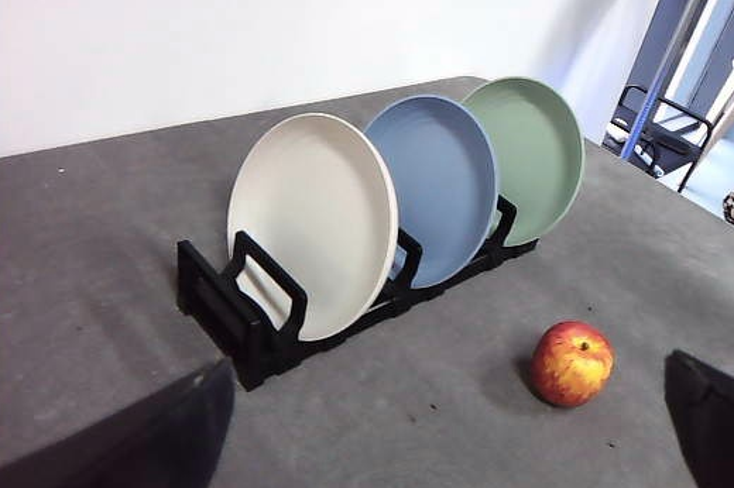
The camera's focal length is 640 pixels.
For alignment with the black plate rack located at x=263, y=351, would you move the gripper left or right?
Should be left.
Distance the end effector must still advance to come level with the black plate rack (cm)?
Around 36.3cm to go.
